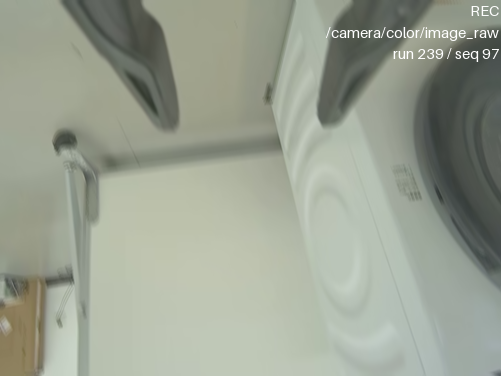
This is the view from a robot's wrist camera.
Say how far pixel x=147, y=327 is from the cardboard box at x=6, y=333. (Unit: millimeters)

It's about 2076 millimetres.

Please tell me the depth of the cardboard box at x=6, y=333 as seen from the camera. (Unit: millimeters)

Roughly 2374 millimetres from the viewpoint.

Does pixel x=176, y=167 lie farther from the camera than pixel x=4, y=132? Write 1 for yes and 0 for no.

1

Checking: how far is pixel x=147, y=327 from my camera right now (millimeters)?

Pixel x=147, y=327 sits about 955 millimetres away.

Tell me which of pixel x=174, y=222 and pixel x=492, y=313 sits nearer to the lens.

Pixel x=492, y=313 is nearer.

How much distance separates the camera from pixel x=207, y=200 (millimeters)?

Maybe 1079 millimetres.

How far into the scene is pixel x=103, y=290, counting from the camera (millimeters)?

The camera is 982 millimetres from pixel x=103, y=290.

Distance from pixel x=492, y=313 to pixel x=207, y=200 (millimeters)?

Somewhere around 792 millimetres.

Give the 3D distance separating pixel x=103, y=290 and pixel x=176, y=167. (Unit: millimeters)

That's roughly 411 millimetres.

